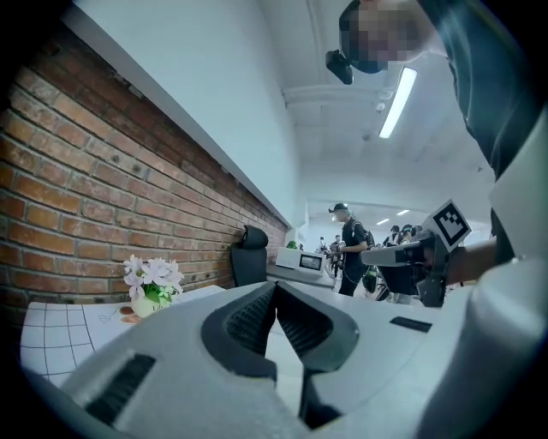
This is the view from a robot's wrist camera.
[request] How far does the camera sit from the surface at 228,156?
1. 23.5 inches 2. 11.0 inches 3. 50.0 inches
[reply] 1. 23.5 inches
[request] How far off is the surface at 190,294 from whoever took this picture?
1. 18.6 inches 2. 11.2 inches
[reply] 1. 18.6 inches
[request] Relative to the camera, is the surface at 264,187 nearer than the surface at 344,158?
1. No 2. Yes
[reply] 2. Yes
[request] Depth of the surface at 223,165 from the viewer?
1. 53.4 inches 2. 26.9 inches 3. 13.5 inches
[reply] 2. 26.9 inches
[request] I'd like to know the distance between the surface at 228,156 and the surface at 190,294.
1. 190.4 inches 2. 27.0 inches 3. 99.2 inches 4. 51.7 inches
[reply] 2. 27.0 inches
